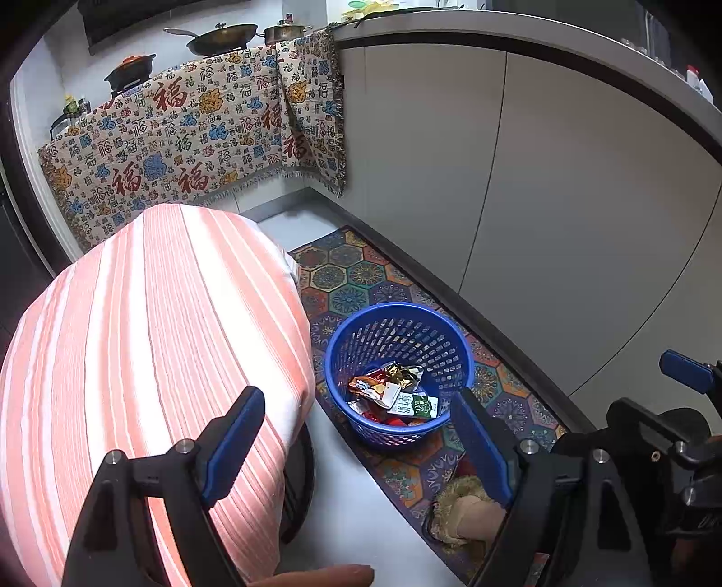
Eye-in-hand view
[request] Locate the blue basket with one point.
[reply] (400, 370)
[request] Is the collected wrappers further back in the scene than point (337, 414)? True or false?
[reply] false
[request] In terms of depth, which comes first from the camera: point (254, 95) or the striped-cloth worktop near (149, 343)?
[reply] the striped-cloth worktop near (149, 343)
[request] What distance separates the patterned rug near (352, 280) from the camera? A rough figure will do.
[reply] 91 centimetres
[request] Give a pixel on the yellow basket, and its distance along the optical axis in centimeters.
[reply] not in view
